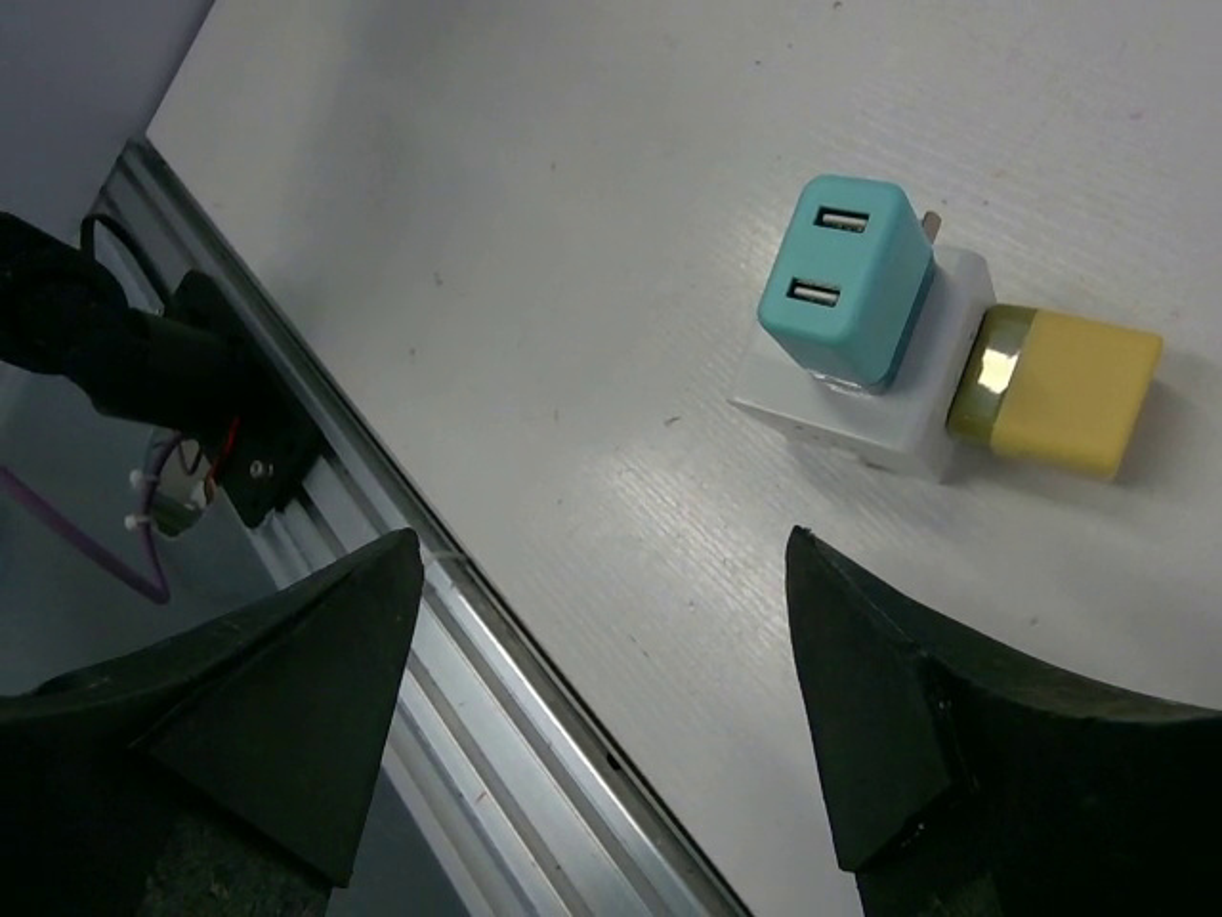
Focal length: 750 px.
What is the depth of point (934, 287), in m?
0.200
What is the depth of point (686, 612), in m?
0.288
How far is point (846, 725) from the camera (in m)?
0.104
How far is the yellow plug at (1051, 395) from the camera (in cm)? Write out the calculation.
Real size: about 4.1 cm
Opposite edges: (1037, 459), (1070, 316)
Apparent size = sqrt((1070 - 1037)^2 + (459 - 316)^2) = 147 px
Depth = focal length * real size / apparent size = 750 * 4.1 / 147 = 20.9 cm
